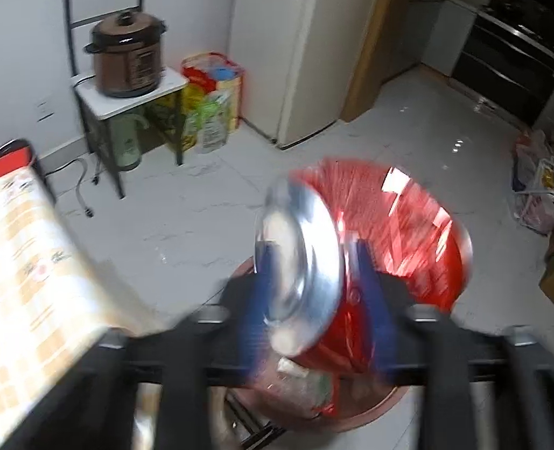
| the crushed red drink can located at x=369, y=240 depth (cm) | 12.5 |
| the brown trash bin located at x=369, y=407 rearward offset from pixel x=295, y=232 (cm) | 22.3 |
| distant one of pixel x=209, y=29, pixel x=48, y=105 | pixel x=209, y=29 |
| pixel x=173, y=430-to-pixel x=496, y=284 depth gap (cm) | 122.5 |
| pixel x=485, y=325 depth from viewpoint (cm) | 114.5 |
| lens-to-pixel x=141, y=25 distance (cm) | 88.6 |
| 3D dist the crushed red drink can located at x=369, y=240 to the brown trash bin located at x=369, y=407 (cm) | 31.5 |
